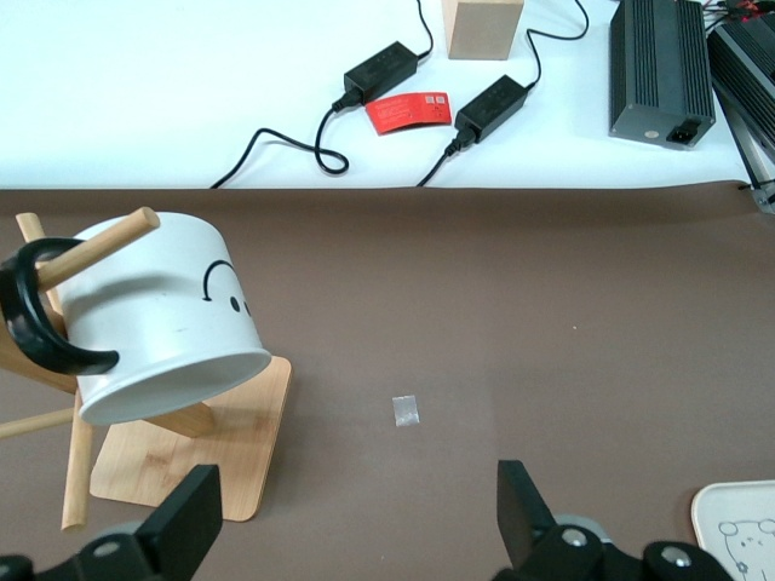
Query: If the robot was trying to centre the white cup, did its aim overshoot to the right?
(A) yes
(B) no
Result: A
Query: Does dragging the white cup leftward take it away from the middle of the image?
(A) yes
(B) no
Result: A
